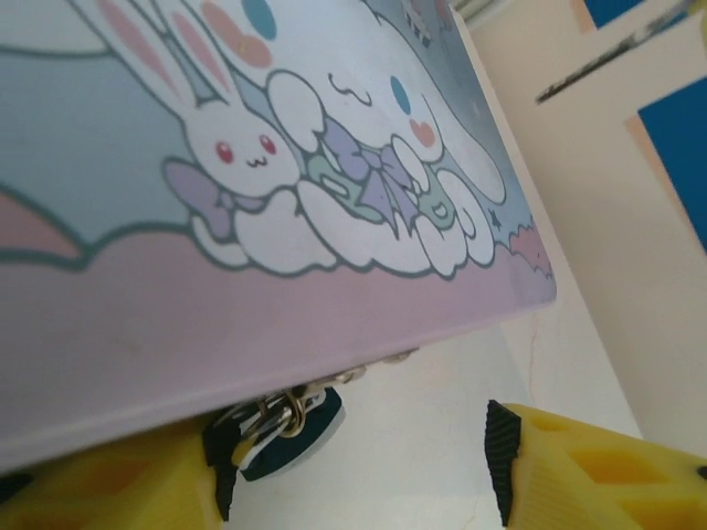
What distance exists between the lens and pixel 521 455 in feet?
0.242

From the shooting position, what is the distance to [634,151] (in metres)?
0.508

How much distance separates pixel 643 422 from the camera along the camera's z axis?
51.8cm

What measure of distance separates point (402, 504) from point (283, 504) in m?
0.054

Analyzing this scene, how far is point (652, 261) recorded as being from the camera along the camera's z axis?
0.504 meters

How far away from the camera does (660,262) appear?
1.641 ft

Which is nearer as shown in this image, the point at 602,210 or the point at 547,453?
the point at 547,453

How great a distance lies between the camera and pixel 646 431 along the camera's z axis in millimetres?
516

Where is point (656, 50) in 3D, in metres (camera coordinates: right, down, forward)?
(0.345, -0.242, 0.490)

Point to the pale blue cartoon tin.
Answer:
(333, 166)

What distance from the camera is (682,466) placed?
0.207 ft

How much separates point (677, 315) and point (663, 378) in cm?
7.7

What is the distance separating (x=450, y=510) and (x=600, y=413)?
280 mm

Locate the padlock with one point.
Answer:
(288, 437)

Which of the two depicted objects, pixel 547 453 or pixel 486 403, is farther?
pixel 486 403

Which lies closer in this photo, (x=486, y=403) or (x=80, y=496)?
(x=80, y=496)

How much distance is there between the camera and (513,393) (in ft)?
0.840

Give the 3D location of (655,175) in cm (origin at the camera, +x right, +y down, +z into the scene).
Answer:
(34.8, -10.1, 49.7)

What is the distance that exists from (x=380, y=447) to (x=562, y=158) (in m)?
0.514
